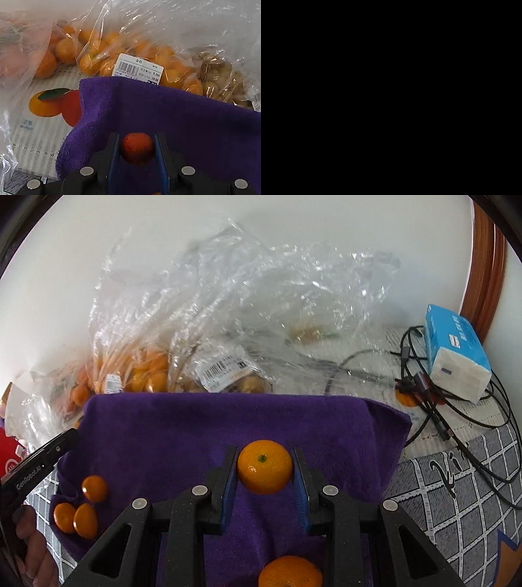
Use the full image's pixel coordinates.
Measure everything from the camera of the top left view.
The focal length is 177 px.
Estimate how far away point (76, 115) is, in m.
0.19
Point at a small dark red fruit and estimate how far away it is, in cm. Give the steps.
Position in the image: (137, 148)
Edge pixels: (137, 132), (137, 164)
Size in pixels = 164 - 132 = 32 px
Real size ~ 2.1 cm
Depth = focal length * real size / size in pixels = 177 * 2.1 / 32 = 11.6 cm
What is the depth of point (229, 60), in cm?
22.7
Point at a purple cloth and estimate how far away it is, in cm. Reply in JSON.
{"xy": [211, 123], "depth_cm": 18.3}
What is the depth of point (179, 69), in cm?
20.7
